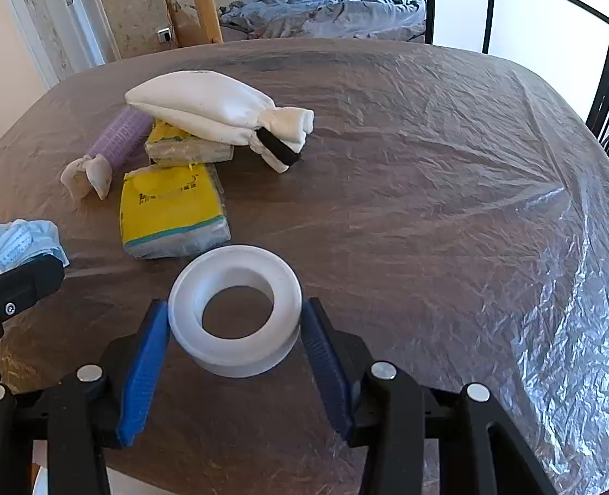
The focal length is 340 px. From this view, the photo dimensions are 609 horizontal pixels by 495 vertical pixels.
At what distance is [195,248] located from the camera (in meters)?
0.166

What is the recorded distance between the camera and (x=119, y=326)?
5.64 inches

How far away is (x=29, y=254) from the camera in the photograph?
0.115m

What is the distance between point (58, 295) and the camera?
0.152 meters

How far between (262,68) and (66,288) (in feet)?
0.879

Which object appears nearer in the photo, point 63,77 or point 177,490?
point 177,490

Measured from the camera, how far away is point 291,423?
120 mm

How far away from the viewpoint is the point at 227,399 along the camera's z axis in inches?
4.94

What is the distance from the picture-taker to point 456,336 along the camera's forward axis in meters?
0.139

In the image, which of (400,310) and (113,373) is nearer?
(113,373)

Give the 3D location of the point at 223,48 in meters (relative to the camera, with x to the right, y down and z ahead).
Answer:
(-0.088, -0.239, 0.343)

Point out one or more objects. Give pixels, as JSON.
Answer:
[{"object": "white tape ring", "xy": [236, 317]}]

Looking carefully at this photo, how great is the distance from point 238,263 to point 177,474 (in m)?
0.091

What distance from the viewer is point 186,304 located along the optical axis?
11.6 centimetres

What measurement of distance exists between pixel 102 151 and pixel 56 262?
10.7 centimetres

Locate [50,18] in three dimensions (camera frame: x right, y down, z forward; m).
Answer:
(-0.567, -0.548, 0.477)

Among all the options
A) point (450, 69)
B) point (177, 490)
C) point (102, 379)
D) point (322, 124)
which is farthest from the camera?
point (450, 69)

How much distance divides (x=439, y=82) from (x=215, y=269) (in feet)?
0.911
